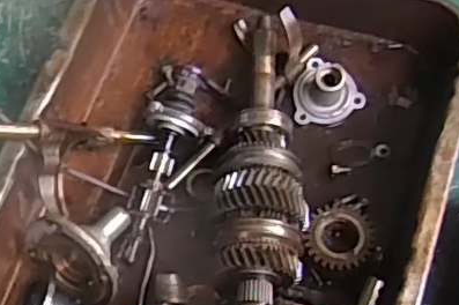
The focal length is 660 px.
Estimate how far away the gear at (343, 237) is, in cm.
72.7
